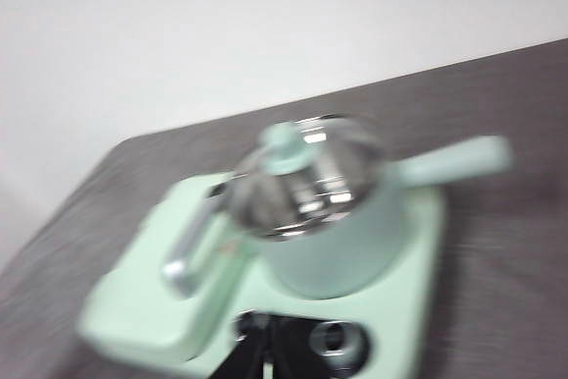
how far is the lid located at 313,167 from the chrome handle located at 176,274 in real life
Measure in millimetres. Roughly is fine. Just the number.
161
Tell me the distance from the viewpoint to the lid. Measure in millimetres. Roughly is fine. Just the number.
379
I'd like the real length of the lid, please. Measure in millimetres. Roughly is fine. Just the number.
146
